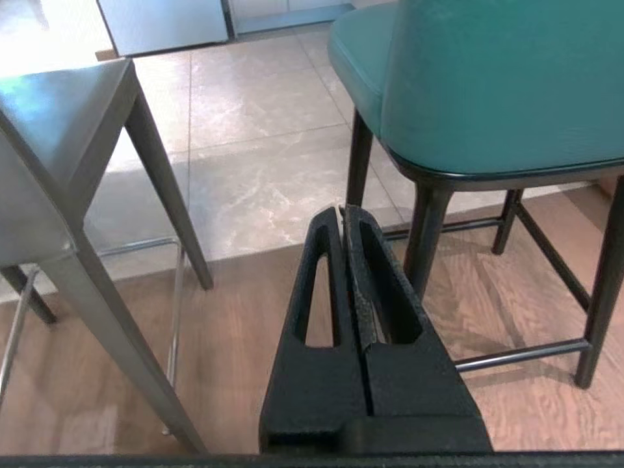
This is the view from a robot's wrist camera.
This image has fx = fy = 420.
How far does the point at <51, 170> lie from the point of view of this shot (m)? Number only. 0.428
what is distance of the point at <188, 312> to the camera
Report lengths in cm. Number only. 100.9
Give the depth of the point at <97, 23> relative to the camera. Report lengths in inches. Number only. 84.9
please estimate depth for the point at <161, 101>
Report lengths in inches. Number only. 72.6
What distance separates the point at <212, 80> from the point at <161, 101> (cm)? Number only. 26.9
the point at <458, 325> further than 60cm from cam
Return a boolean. true
